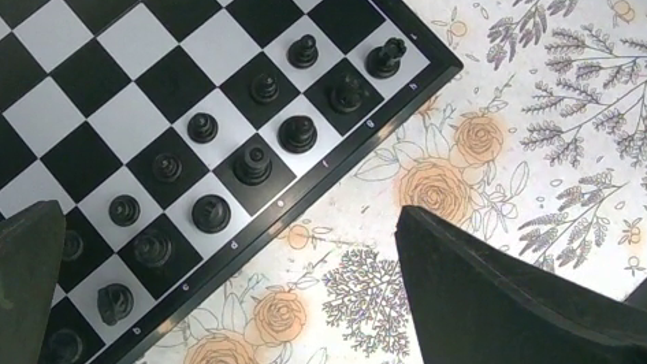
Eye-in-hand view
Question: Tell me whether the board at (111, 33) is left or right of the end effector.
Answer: Measured against the claw, the board at (111, 33) lies left.

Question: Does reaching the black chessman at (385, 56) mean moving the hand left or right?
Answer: In the photo, the black chessman at (385, 56) is found to the right of the gripper.

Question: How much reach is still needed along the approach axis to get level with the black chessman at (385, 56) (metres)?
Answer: Along the tool axis, the black chessman at (385, 56) sits beyond the tool tip by 0.142 metres.

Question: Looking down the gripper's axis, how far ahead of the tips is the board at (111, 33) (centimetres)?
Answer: The approach-axis offset between the TCP and the board at (111, 33) is 16.6 centimetres.

